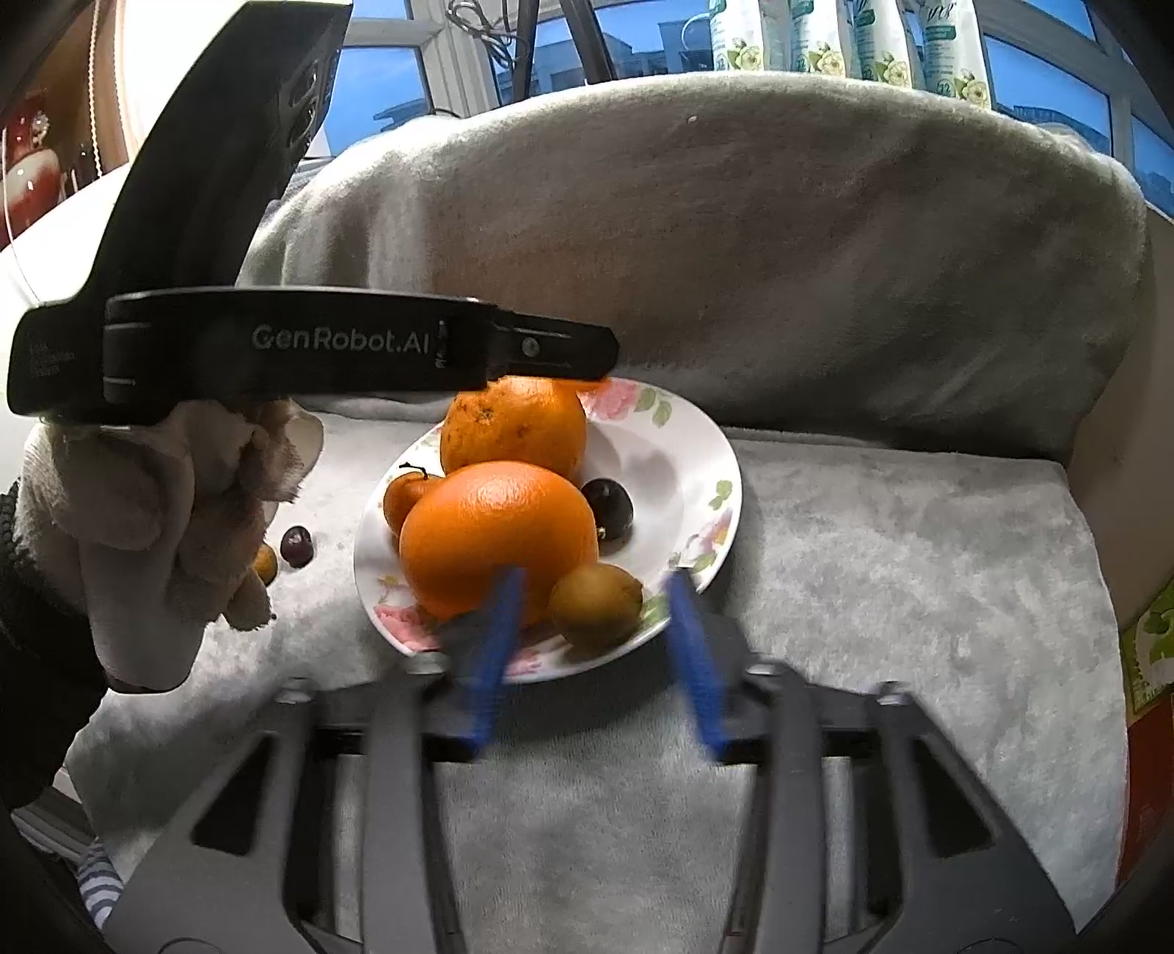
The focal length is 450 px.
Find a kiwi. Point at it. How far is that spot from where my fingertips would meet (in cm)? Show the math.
Where the fingertips would meet: at (594, 587), depth ~ 12.9 cm
Kiwi: at (596, 601), depth ~ 12.4 cm
Forward = object depth - fingertip depth = 12.4 - 12.9 = -0.5 cm
Right of the fingertips ~ 0.1 cm
Down from the fingertips ~ 0.3 cm
Straight-line distance = sqrt(forward**2 + right**2 + down**2) = sqrt((-0.5)**2 + 0.1**2 + 0.3**2) = 0.6 cm
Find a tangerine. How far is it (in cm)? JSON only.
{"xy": [495, 514], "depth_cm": 14.3}
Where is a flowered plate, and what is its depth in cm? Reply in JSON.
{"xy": [674, 461], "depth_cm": 21.1}
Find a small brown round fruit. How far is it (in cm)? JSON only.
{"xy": [405, 492], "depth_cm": 19.0}
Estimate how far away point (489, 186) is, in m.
0.196
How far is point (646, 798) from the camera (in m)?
0.117
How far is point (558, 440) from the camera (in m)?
0.196
